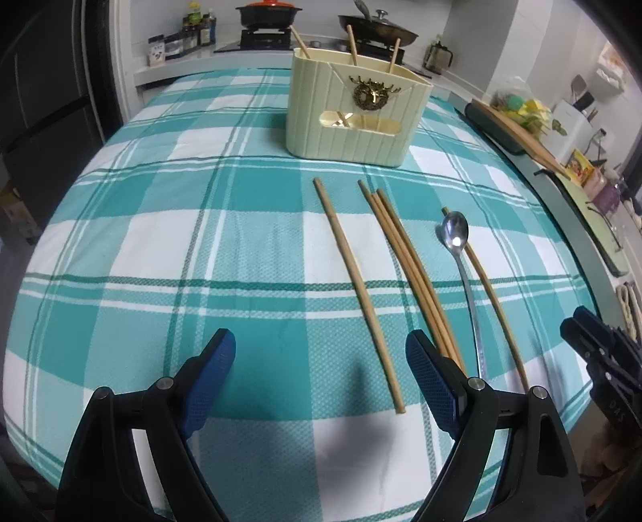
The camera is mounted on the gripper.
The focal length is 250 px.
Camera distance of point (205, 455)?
10.6 cm
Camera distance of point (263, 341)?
15.6 cm
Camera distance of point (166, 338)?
14.4 cm
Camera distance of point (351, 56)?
25.5 cm
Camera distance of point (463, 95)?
59.9 cm
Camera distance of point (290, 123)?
25.1 cm
